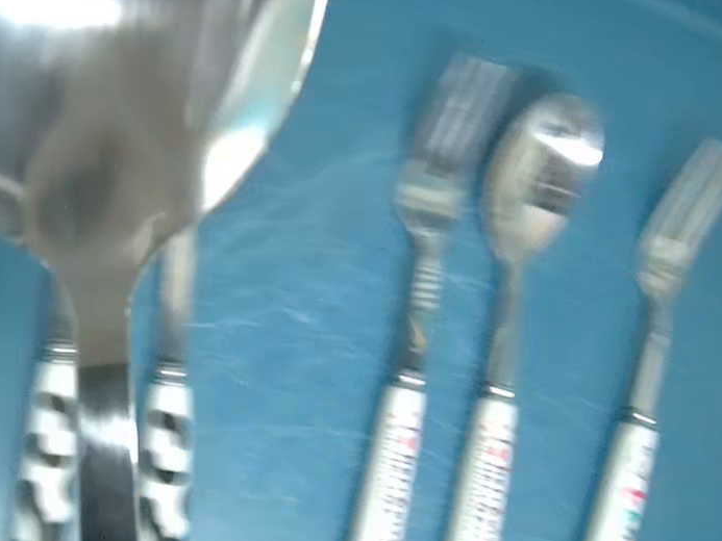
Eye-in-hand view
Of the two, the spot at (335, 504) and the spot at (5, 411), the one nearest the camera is the spot at (5, 411).
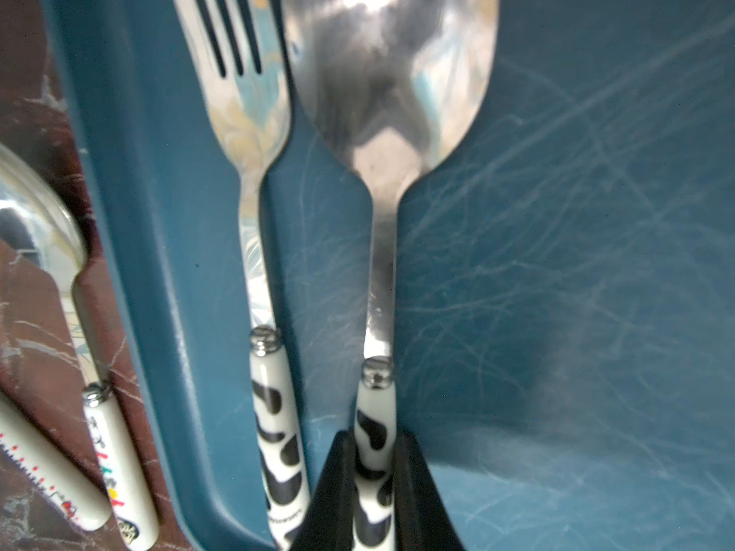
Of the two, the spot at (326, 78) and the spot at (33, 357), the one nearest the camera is the spot at (326, 78).
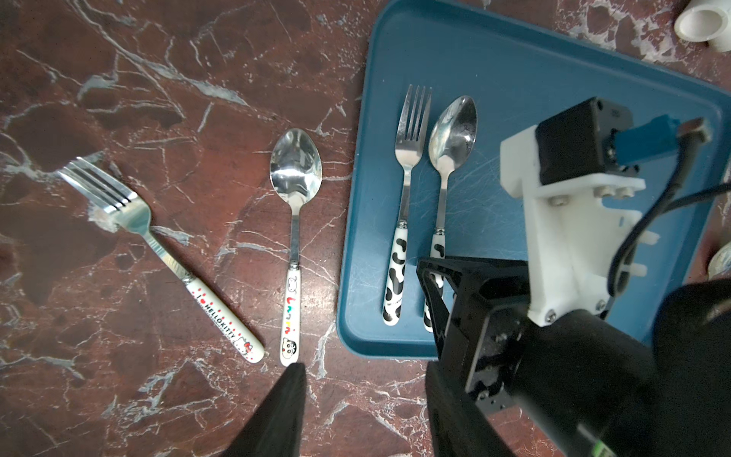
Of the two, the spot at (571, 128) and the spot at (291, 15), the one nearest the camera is the spot at (571, 128).
